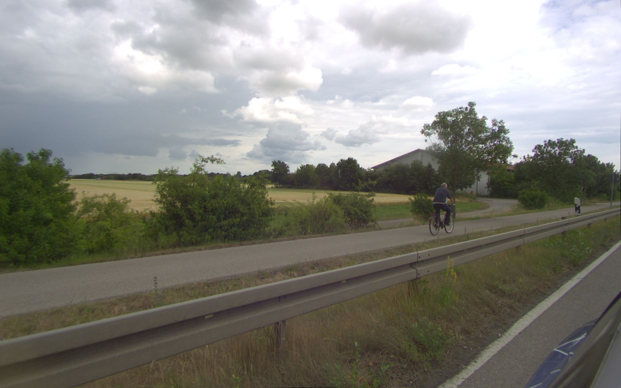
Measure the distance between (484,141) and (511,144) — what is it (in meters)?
1.63

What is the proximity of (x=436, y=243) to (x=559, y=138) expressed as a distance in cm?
4526

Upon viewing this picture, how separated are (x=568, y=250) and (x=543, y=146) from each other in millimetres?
46299

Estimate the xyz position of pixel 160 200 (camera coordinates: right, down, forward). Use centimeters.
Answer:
(-422, 29, 927)

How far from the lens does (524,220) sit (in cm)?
1767

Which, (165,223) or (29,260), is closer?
(29,260)

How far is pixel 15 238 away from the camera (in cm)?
641

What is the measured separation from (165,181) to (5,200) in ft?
11.7

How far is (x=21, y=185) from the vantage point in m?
6.65

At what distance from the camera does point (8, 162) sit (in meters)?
6.81

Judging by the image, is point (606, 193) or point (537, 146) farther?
point (606, 193)

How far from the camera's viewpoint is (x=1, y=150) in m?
6.70

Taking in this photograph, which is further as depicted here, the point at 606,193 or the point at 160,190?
the point at 606,193

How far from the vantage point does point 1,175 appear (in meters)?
6.58

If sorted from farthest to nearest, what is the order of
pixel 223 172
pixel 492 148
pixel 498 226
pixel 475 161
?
pixel 492 148 > pixel 475 161 > pixel 498 226 > pixel 223 172

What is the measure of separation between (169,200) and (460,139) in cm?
1588

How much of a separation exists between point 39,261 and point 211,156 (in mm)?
4488

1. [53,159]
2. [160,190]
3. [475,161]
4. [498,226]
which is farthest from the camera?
[475,161]

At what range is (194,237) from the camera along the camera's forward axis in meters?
8.77

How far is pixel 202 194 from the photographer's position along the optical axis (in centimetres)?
929

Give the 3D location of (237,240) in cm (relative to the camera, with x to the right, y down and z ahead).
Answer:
(-203, 143, 946)

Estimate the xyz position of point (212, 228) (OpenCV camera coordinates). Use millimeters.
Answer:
(-2618, 1028, 8928)

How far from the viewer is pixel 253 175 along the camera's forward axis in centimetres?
1044
